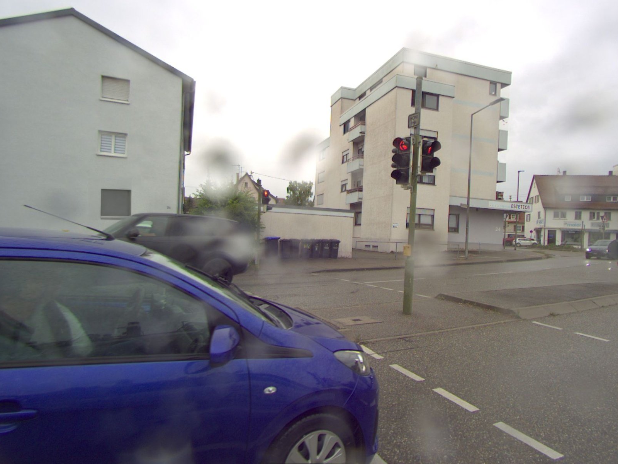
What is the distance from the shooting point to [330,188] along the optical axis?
39.6 metres

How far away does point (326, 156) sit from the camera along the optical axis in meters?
47.0

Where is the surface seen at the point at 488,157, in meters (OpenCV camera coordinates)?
(15.59, -6.22, 33.13)

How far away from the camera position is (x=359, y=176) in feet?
113

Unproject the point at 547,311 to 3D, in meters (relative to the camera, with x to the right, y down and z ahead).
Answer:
(4.62, 1.47, 7.36)

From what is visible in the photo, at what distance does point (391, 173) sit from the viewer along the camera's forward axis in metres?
6.81

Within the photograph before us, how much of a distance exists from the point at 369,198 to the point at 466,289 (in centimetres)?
2288

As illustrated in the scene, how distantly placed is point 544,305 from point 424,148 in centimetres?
399

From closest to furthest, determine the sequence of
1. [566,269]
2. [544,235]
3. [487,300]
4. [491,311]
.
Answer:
[491,311] < [487,300] < [566,269] < [544,235]

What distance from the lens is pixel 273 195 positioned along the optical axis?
244ft

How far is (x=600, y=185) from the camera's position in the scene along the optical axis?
66264mm

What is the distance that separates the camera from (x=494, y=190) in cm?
3355

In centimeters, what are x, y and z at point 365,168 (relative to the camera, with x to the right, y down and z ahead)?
(475, -522, 3230)

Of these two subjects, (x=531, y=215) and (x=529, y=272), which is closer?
(x=529, y=272)

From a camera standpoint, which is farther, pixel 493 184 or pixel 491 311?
pixel 493 184

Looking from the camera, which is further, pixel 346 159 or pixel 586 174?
pixel 586 174

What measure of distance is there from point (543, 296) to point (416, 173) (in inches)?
166

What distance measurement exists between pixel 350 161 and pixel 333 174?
5220mm

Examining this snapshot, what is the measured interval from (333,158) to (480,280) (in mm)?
28730

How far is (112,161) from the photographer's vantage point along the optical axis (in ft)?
62.2

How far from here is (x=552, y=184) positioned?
68.4m

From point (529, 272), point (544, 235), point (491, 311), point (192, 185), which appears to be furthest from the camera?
point (544, 235)

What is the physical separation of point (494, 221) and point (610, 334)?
23.5 metres
